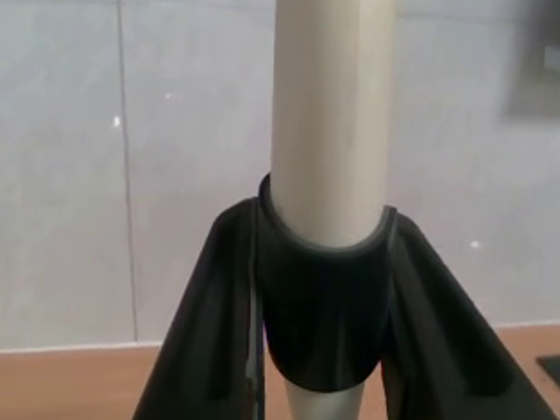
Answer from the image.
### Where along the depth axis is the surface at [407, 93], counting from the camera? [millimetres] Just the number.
659

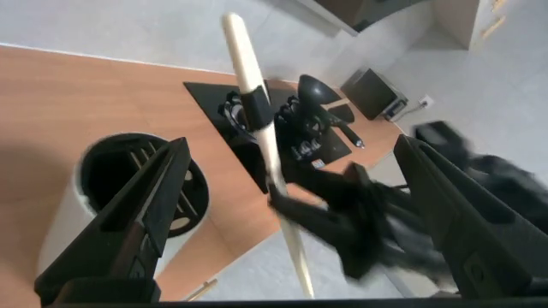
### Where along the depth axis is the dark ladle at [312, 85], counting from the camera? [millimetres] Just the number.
1012

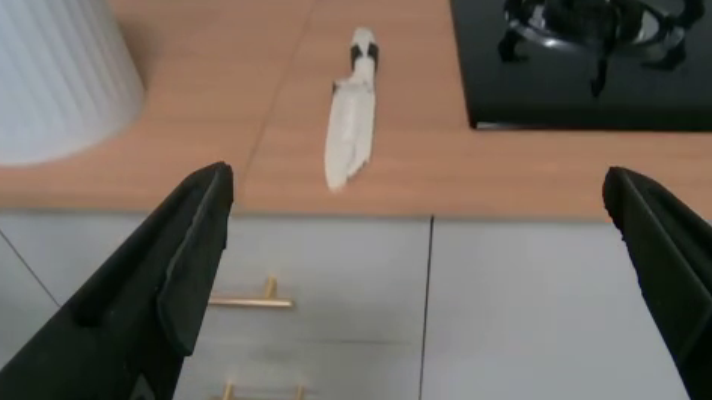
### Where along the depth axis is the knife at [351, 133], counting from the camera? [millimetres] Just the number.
425

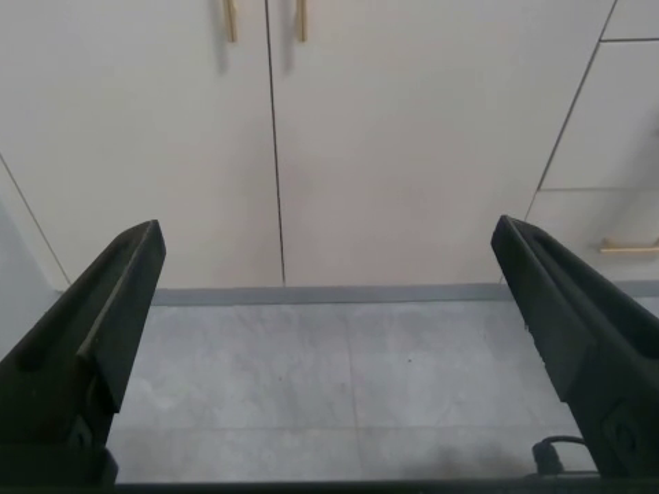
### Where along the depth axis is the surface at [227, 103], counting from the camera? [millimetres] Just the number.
584

